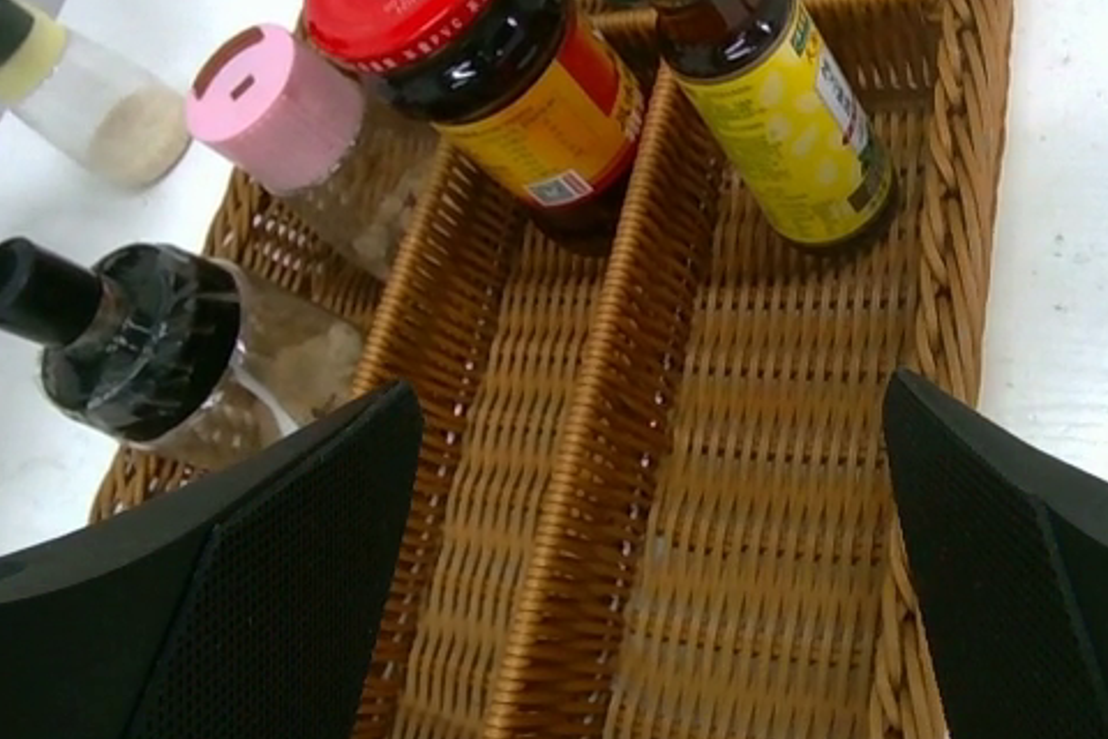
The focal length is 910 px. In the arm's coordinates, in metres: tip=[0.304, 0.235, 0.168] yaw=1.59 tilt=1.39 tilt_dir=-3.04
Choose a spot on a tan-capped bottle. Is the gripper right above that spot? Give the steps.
Tan-capped bottle: pixel (735, 40)
Spot straight below the gripper: (866, 554)
Error right in the picture ≈ 0.008 m, ignoring height (the point only appears left of the landing spot because of the viewpoint)
Error up in the picture ≈ 0.098 m
Picture right, in the arm's axes = (cos(yaw), sin(yaw)) = (cos(1.59), sin(1.59)) = (-0.019, 1.000)
Picture up, in the arm's axes = (-sin(yaw), cos(yaw)) = (-1.000, -0.019)
Move = error right × picture right + error up × picture up = 0.008 × (-0.019, 1.000) + 0.098 × (-1.000, -0.019) = (-0.098, 0.006) m
Goal = tip + move = (0.304, 0.235) + (-0.098, 0.006) = (0.206, 0.241) m
Length of the move = √((-0.098)² + 0.006²) = 0.098 m
Lined up (within 0.02 m)? 0.098 ≥ 0.02, so no
